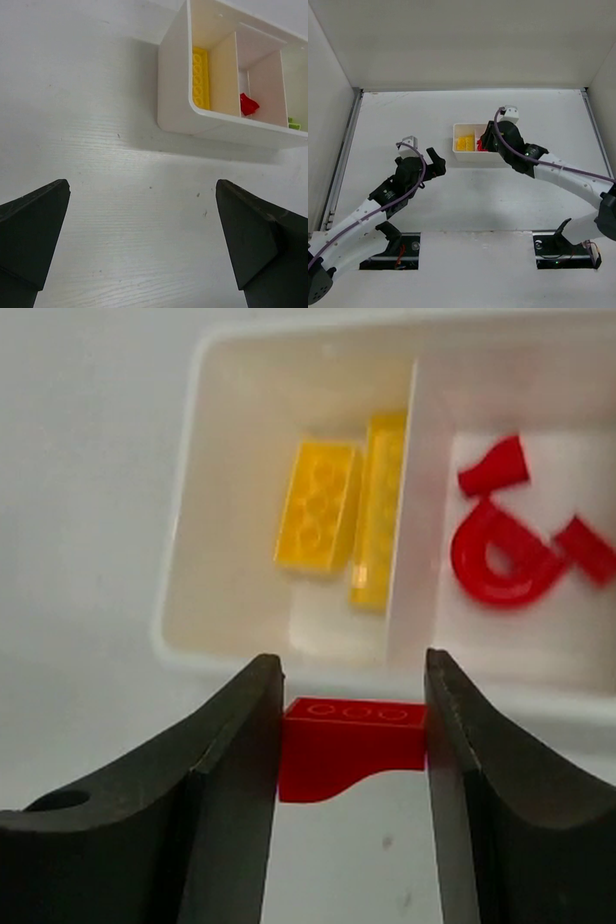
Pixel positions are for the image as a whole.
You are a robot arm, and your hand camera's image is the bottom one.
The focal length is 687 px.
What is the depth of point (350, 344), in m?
0.27
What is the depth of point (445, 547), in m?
0.32
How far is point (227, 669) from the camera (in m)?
0.26
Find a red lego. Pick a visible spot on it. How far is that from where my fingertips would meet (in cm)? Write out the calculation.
Where the fingertips would meet: at (354, 668), depth ~ 14.9 cm
Red lego: at (342, 748), depth ~ 13.8 cm
Ahead = object depth - fingertip depth = 13.8 - 14.9 = -1.1 cm
Right of the fingertips ~ -0.2 cm
Down from the fingertips ~ 1.5 cm
Distance = sqrt(ahead**2 + right**2 + down**2) = sqrt((-1.1)**2 + (-0.2)**2 + 1.5**2) = 1.9 cm
